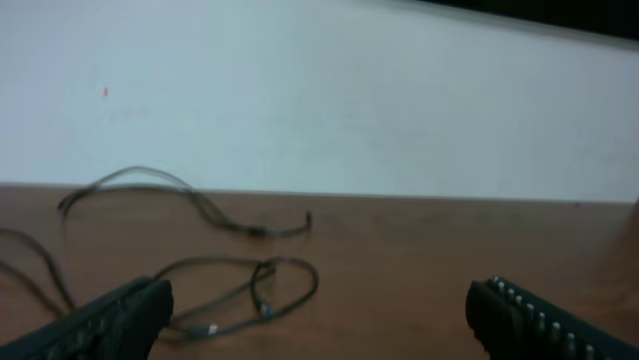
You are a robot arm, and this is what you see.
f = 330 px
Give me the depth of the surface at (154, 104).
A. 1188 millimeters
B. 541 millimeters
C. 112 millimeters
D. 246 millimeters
B. 541 millimeters
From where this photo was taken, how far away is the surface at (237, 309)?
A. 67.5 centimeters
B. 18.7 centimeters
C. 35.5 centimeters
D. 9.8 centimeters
C. 35.5 centimeters
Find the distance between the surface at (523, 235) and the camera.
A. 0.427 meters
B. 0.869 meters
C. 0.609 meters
C. 0.609 meters
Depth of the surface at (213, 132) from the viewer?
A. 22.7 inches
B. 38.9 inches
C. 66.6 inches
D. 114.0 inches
A. 22.7 inches
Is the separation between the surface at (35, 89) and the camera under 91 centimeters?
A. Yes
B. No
A. Yes
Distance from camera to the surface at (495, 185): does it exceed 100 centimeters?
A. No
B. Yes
A. No
